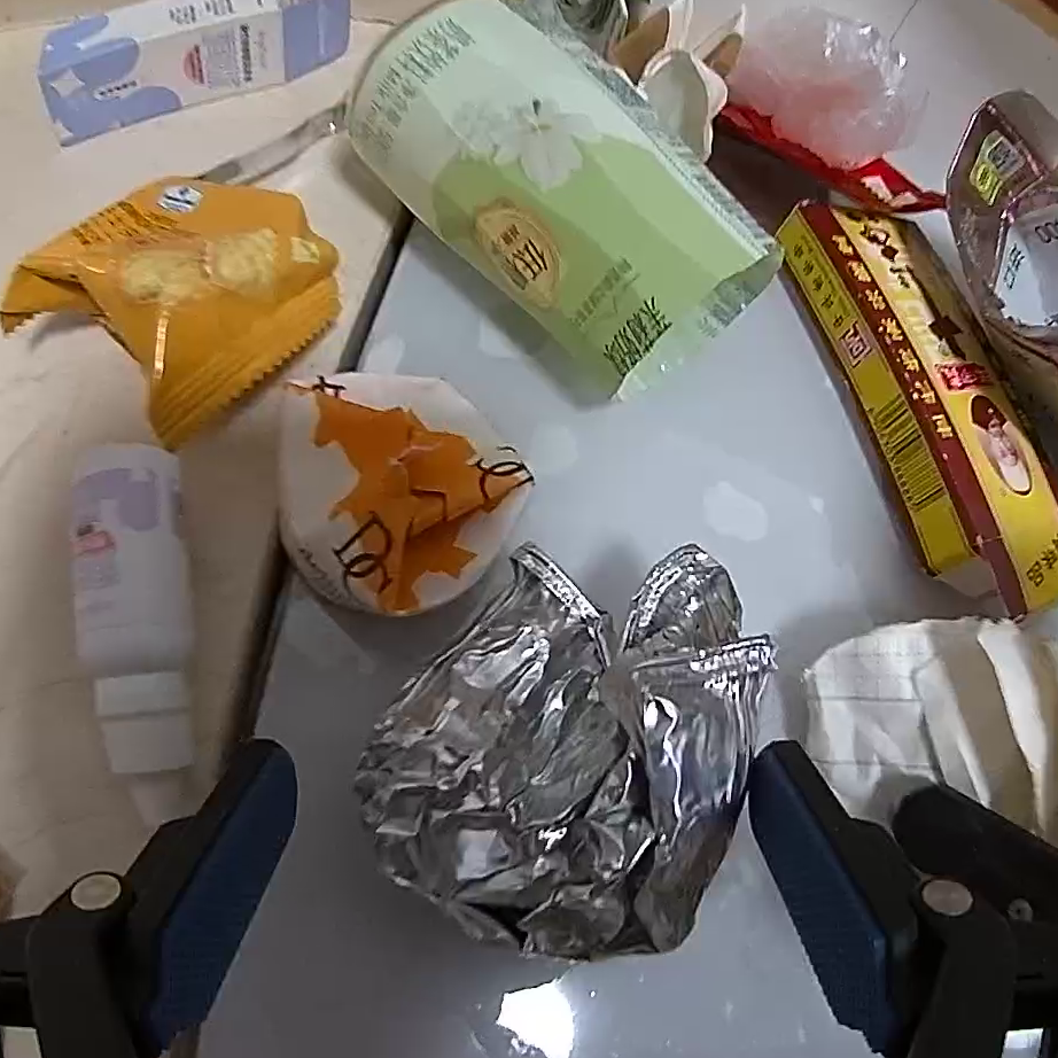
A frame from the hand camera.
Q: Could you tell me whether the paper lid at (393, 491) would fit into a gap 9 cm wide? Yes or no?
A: yes
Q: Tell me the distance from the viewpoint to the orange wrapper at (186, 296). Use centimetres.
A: 12.2 cm
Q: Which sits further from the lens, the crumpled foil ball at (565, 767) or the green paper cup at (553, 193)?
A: the green paper cup
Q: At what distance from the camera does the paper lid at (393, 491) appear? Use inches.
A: 5.0 in
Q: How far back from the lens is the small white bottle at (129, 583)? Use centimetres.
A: 11.7 cm
